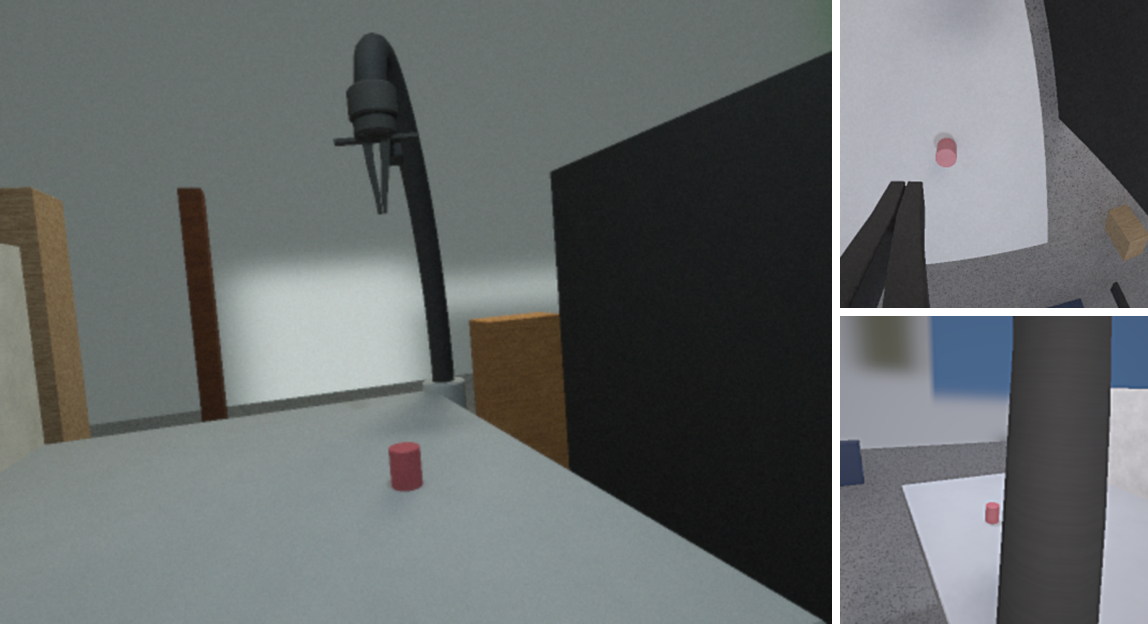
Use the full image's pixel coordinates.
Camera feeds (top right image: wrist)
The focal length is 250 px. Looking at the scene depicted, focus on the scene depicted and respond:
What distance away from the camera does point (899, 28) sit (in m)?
0.34

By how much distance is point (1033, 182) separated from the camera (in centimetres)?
52.4

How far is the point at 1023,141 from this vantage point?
47.4 cm

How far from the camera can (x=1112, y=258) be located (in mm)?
2114

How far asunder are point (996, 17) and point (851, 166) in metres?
0.40

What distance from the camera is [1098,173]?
5.118 ft

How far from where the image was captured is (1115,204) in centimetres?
173.6

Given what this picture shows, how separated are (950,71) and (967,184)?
0.760ft

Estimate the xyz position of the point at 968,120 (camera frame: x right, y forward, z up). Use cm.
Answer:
(-4.6, 44.0, 6.0)

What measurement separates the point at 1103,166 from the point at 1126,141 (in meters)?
0.90

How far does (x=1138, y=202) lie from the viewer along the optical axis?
0.68 meters

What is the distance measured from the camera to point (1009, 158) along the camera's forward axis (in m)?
0.49

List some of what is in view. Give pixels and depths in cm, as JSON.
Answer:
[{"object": "cylinder", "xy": [946, 152], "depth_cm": 41.3}]

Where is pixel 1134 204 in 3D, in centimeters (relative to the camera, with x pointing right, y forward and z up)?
(115.5, 178.2, -41.1)

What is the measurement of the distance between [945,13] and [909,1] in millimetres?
64
